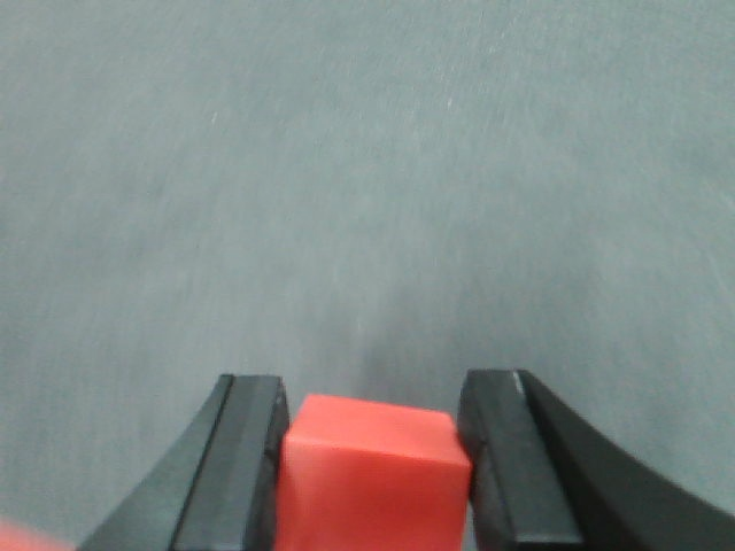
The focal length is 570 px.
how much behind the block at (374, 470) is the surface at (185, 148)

approx. 240 mm

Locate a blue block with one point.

no blue block in this image

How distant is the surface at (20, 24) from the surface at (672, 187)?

approx. 423 mm

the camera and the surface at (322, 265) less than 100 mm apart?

no

